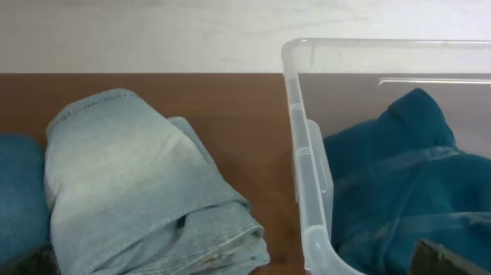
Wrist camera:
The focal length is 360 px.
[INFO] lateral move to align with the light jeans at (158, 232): left 5.6 centimeters
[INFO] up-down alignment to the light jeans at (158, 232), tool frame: down 10.7 centimeters
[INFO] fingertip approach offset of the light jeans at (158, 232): 13.1 centimeters
